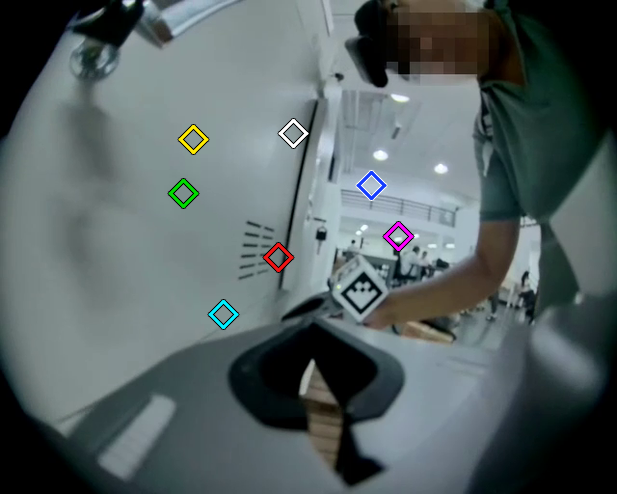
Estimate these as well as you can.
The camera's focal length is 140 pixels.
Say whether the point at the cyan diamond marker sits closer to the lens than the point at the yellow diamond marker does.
No

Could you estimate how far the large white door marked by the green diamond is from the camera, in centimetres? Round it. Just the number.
7

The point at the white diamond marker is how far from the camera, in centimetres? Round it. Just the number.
19

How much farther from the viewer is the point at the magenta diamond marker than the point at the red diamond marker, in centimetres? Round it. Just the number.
557

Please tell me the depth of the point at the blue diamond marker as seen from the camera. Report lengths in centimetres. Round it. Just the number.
583

